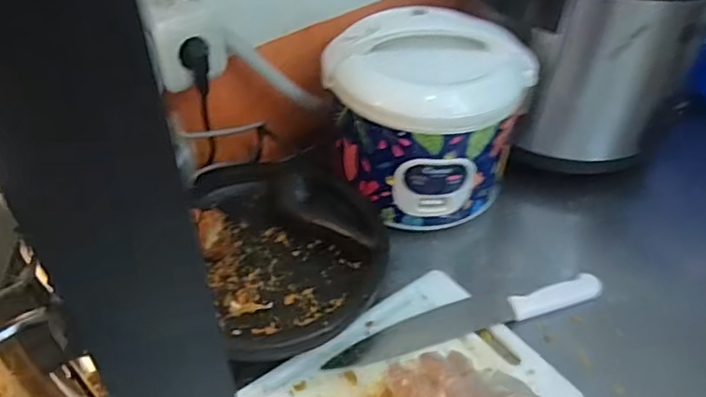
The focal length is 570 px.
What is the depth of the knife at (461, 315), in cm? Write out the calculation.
Opposite edges: (323, 365), (601, 283)
Actual size across the view: about 35.4 cm
Size in the image = sqrt((601 - 323)^2 + (365 - 283)^2) = 290 px
Depth = focal length * actual size / size in the image = 570 * 35.4 / 290 = 69.6 cm
